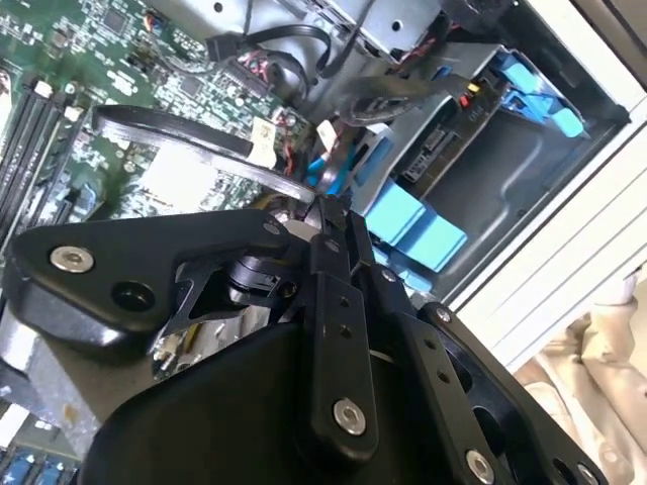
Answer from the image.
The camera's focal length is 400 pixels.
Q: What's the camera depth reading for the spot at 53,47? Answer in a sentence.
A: The spot at 53,47 sits about 26 cm away.
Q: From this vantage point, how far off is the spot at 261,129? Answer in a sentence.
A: I'd say 30 cm.
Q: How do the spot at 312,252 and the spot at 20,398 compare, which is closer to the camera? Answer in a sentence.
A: It looks like the spot at 20,398 is nearer.
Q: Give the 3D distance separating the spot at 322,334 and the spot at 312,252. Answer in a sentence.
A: It's about 4 cm.
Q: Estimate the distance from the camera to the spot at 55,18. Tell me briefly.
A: 25 cm from the camera.
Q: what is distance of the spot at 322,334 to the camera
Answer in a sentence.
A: The spot at 322,334 sits about 8 cm away.
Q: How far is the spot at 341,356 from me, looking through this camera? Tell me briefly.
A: Depth: 8 cm.
